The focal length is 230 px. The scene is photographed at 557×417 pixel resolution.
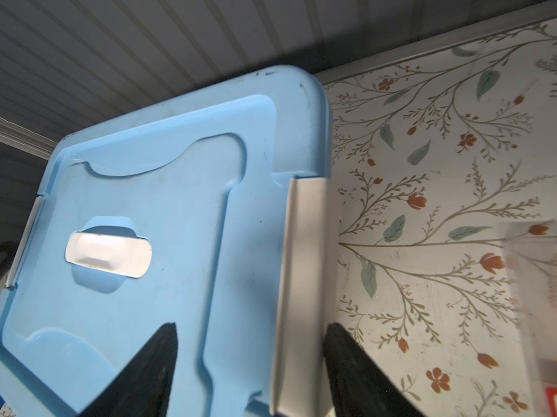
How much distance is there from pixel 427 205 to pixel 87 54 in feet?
1.754

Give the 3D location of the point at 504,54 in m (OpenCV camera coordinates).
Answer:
(0.228, -0.149, 0.266)

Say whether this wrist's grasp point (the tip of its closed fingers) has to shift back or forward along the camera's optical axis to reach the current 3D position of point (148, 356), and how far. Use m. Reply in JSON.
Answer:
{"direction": "back", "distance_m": 0.025}

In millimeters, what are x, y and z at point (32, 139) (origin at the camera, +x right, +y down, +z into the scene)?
(-724, -189, 601)

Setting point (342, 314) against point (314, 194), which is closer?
point (314, 194)

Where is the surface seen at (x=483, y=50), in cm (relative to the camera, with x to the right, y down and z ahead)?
(21.6, -15.8, 27.5)

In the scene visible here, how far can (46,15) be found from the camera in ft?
0.956

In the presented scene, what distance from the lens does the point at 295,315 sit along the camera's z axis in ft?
0.327

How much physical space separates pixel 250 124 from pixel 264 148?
21 mm

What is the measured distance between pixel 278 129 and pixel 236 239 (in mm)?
60

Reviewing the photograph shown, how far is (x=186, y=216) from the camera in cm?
14.0

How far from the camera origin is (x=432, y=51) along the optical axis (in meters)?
0.302

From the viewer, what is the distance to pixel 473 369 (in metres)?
0.215

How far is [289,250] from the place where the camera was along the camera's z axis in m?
0.106

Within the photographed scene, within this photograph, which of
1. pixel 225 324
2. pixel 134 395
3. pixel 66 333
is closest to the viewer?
pixel 134 395

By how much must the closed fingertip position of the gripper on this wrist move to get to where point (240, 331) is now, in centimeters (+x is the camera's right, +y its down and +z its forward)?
(-0.6, 0.5, 1.3)

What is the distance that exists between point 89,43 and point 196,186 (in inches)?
15.36

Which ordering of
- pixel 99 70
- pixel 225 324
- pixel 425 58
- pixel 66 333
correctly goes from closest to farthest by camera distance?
1. pixel 225 324
2. pixel 66 333
3. pixel 425 58
4. pixel 99 70

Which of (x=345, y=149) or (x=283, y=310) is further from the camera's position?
(x=345, y=149)

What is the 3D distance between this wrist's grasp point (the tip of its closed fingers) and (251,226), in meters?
0.047

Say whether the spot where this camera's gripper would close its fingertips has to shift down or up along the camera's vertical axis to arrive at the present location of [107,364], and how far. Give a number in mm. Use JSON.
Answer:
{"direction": "down", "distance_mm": 44}

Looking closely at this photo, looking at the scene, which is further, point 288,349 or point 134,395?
point 288,349

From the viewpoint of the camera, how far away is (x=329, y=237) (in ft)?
0.357

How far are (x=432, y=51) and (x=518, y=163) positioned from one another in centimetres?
15.5

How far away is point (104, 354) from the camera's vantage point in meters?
0.139

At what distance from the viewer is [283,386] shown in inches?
3.70
